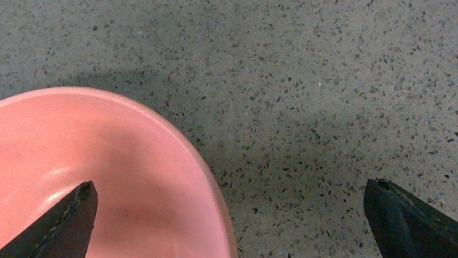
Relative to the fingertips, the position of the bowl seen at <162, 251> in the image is lower.
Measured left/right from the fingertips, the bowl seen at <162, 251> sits 0.9 in left.
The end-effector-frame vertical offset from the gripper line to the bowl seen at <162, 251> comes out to 2.4 in down.
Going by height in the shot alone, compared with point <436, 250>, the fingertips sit higher.
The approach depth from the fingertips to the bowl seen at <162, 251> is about 0.9 in.
